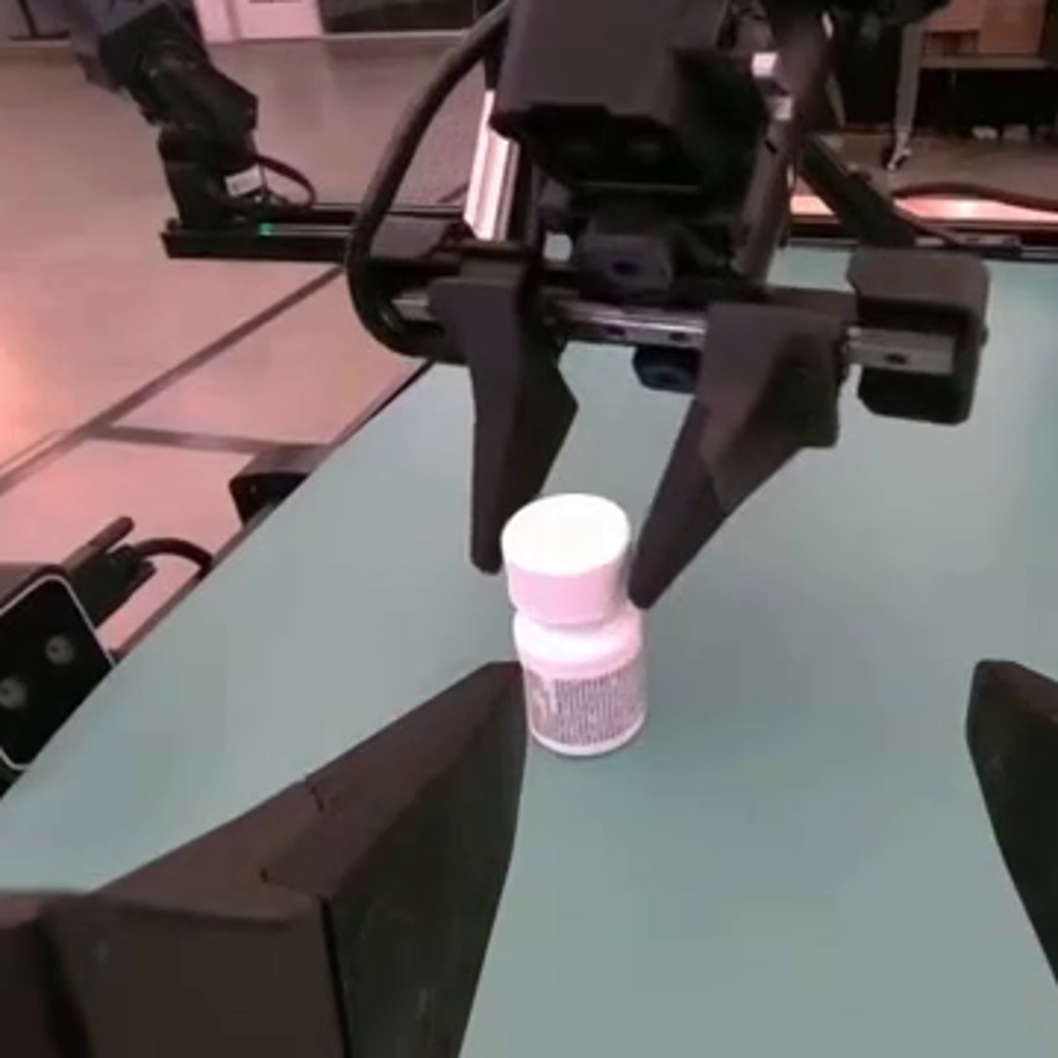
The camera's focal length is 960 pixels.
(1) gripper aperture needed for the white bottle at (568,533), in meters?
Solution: 0.033 m
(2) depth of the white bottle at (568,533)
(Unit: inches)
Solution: 9.5 in
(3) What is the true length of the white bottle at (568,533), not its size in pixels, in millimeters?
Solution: 72 mm
